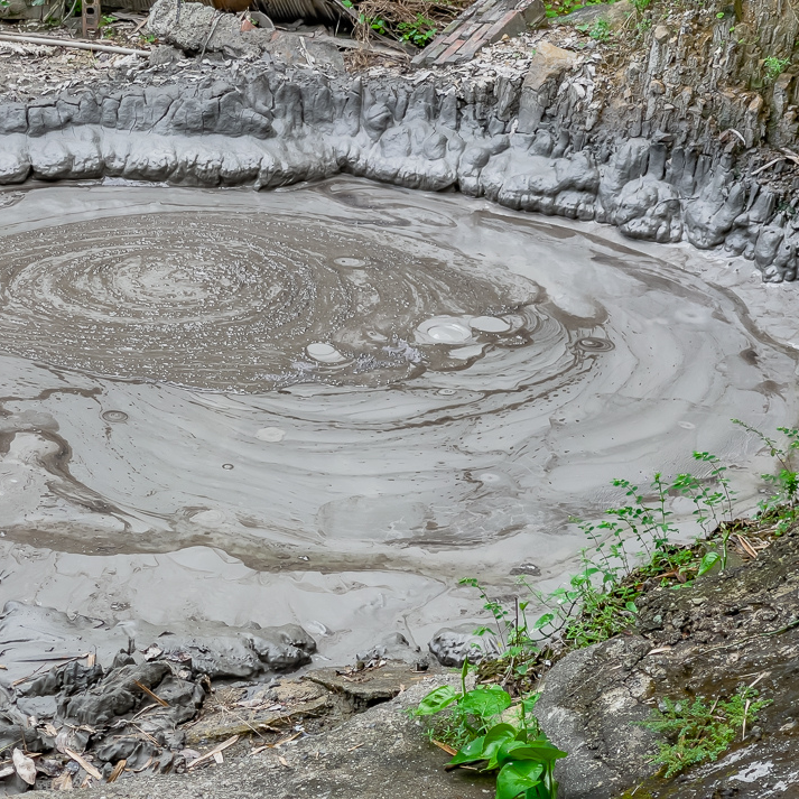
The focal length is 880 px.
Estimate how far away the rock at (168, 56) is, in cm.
725.4
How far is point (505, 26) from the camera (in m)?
7.211
